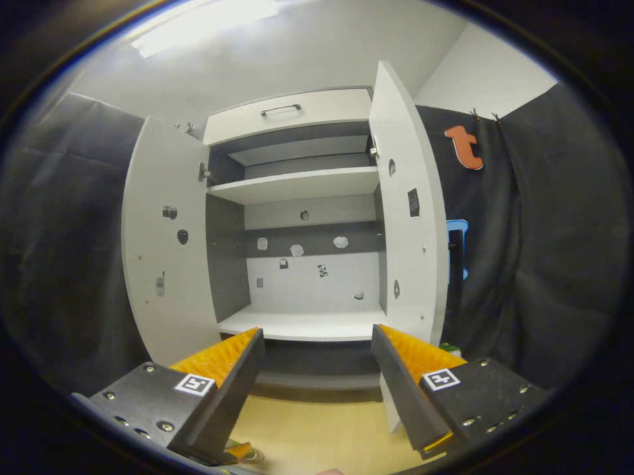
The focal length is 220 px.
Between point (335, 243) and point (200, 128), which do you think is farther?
point (200, 128)

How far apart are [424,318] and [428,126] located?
1.012m

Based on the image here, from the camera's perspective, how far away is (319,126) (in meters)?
0.510

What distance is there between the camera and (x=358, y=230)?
2.428 ft

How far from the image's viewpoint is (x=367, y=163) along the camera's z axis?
2.391ft

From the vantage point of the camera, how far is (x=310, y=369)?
0.539 meters

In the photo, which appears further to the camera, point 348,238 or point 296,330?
point 348,238

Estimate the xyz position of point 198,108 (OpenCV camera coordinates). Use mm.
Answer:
(-1157, -1459, 1471)

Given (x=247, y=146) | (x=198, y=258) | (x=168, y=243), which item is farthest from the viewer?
(x=247, y=146)

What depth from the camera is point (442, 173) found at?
782 millimetres

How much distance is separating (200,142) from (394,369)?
2.115ft

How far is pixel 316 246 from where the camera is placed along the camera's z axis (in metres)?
0.761

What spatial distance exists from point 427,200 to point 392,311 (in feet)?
0.976

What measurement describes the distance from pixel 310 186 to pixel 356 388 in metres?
0.665

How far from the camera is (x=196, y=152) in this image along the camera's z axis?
1.478 ft

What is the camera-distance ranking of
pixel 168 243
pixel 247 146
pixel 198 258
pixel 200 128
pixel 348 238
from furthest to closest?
pixel 200 128
pixel 348 238
pixel 247 146
pixel 198 258
pixel 168 243

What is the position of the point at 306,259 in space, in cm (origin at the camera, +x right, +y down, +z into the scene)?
(-3.7, 9.1, 76.6)

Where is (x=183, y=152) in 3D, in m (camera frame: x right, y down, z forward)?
(-0.319, -0.235, 0.399)

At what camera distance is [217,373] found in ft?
0.255

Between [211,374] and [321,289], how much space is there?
701 mm

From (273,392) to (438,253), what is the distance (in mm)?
618

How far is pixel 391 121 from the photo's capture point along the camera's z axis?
29.7 cm

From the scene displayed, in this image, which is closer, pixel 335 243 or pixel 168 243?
pixel 168 243
